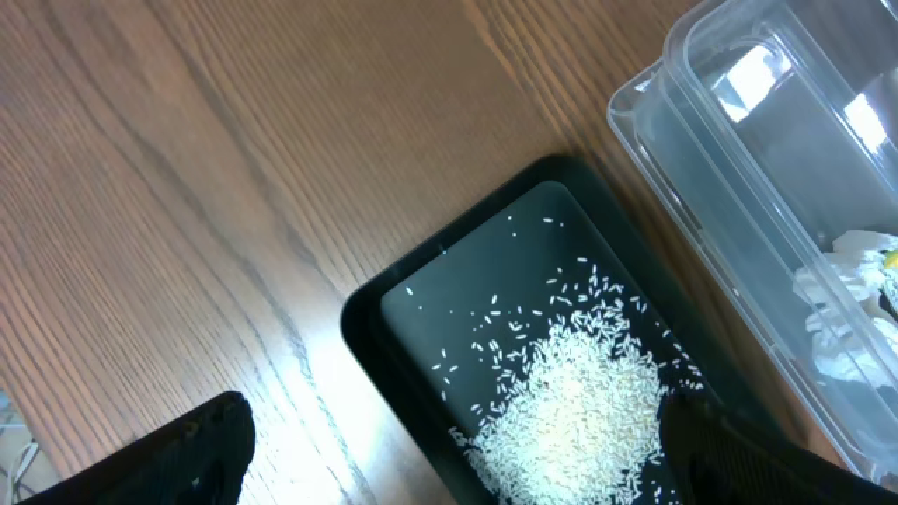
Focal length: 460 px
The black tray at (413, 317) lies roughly 23.1 cm from the fingertips.
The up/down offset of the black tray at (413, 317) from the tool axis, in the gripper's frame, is 11.2 cm down.
